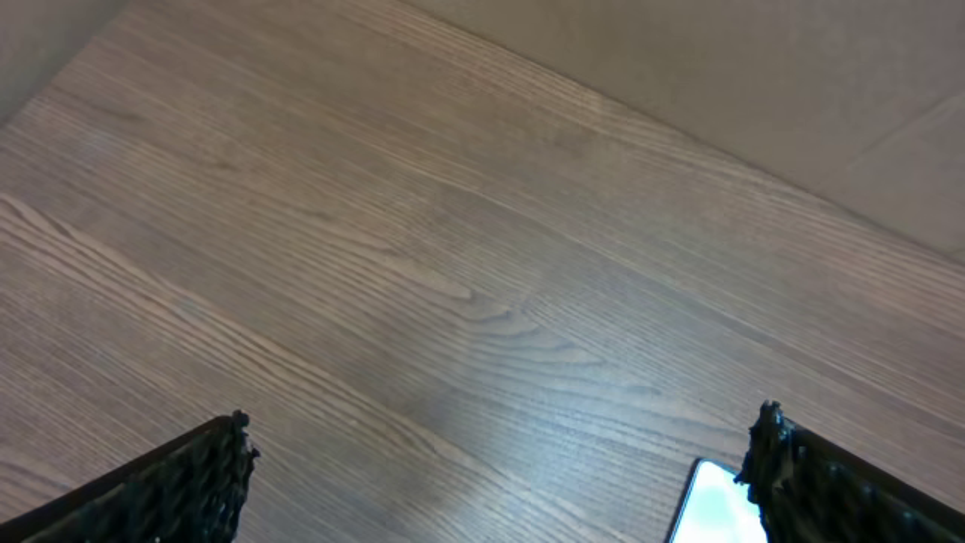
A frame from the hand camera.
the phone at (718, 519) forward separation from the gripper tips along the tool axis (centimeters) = 19.4
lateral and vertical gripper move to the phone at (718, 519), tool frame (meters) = right by 0.190 and down by 0.279
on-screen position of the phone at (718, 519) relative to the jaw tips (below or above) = below
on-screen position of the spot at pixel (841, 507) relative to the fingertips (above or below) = below
